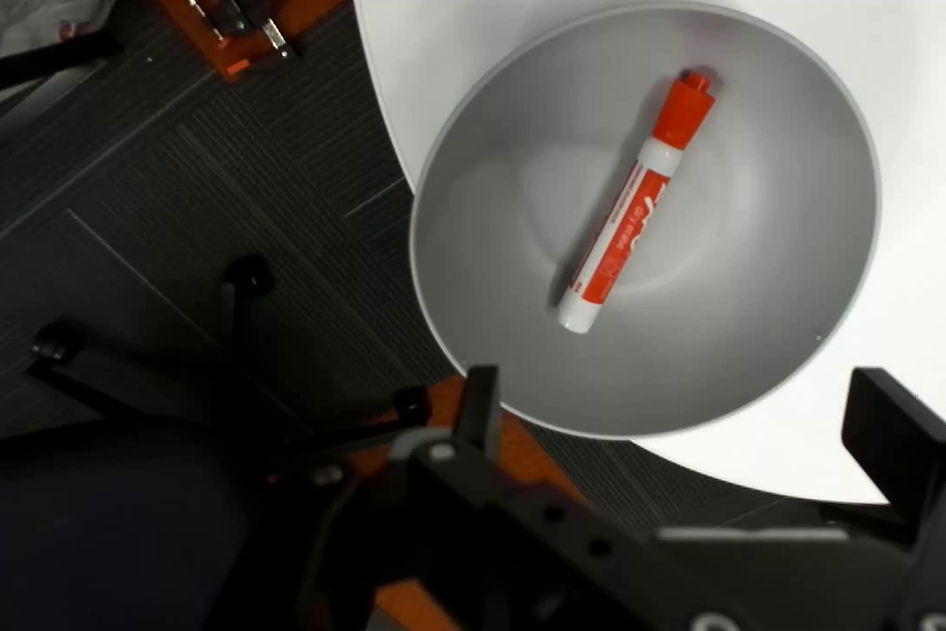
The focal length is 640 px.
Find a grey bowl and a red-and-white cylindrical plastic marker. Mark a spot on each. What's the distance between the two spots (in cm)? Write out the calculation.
Grey bowl: pixel (733, 294), depth ~ 29.6 cm
Red-and-white cylindrical plastic marker: pixel (687, 106), depth ~ 25.0 cm
Gap across the image ~ 7.8 cm
Depth gap = 29.6 - 25.0 = 4.6 cm
Straight-line distance = sqrt(gap across the image**2 + depth gap**2) = sqrt(7.8**2 + 4.6**2) = 9.1 cm
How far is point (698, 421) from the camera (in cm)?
26.8
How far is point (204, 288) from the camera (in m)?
1.118
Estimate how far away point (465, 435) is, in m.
0.124
